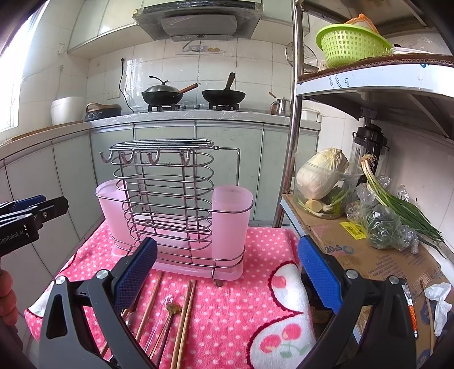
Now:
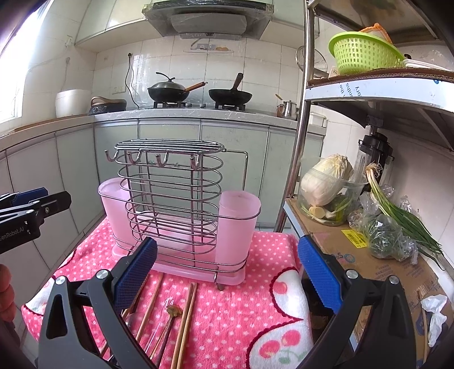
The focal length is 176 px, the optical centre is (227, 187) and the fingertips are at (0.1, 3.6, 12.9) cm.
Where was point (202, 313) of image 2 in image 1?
[201, 309]
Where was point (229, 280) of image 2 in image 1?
[227, 276]
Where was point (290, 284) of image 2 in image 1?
[289, 278]
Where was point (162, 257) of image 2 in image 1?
[161, 256]
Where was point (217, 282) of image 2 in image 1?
[214, 278]
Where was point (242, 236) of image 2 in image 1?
[236, 230]
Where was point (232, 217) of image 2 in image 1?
[225, 211]
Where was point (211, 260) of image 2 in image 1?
[208, 257]
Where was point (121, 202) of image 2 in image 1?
[117, 202]
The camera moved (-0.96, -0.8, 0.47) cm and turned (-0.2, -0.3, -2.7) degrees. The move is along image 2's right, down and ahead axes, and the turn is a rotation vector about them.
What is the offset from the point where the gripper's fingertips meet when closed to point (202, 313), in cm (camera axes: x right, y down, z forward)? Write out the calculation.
Match in image 1: (201, 309)
Lens distortion: too large to triangulate
Estimated depth ~ 22.7 cm
Right of the camera ~ -4.0 cm
Down from the camera ~ 20.3 cm
Offset = (right, down, depth) - fingertips = (-4.0, 20.3, 22.7) - (0.1, 3.6, 12.9) = (-4.1, 16.7, 9.8) cm
Between the fingers? no
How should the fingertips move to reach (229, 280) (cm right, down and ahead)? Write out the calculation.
Match in image 1: (227, 276)
Lens distortion: too large to triangulate
Estimated depth ~ 26.4 cm
Right of the camera ~ 0.3 cm
Down from the camera ~ 15.6 cm
Offset = (right, down, depth) - fingertips = (0.3, 15.6, 26.4) - (0.1, 3.6, 12.9) = (0.2, 12.0, 13.5) cm
Between the fingers? no
